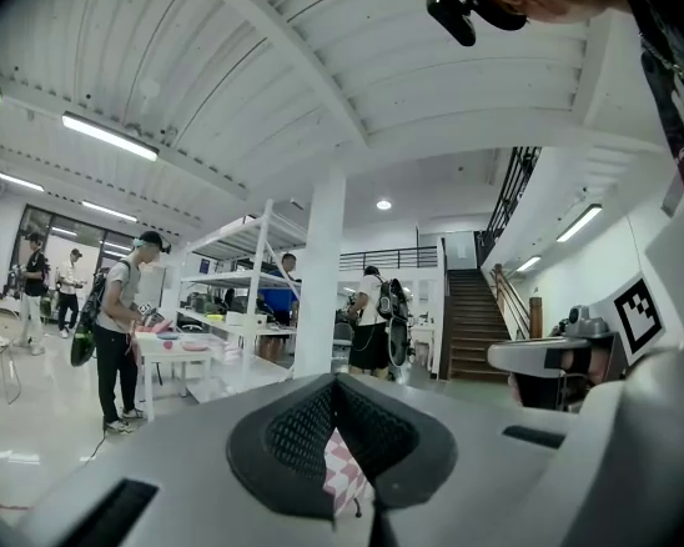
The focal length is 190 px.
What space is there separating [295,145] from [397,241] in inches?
239.97

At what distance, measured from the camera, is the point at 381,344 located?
1.777 metres

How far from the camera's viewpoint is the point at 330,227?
163.7 cm

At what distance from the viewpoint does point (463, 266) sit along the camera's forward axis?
6.163m

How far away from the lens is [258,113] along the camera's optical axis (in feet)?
4.486

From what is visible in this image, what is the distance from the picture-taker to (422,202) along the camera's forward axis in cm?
619.6

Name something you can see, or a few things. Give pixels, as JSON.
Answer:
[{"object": "checked cloth", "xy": [338, 467]}]

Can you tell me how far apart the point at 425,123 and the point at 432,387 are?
3039 millimetres

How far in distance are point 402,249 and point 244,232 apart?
20.700 ft

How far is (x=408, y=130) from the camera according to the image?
1448 millimetres

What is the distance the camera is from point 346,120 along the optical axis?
1291 millimetres

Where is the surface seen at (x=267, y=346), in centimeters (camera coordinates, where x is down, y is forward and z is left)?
(93.4, 219.8, 94.6)

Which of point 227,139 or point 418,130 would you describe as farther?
point 227,139

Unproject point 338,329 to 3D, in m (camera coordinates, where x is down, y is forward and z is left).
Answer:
(0.993, 3.266, 0.052)

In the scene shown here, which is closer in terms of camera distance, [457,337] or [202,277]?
[202,277]

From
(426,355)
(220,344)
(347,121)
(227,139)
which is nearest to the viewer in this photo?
(347,121)

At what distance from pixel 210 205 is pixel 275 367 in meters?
3.149

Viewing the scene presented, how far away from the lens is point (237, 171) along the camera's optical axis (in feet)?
7.087
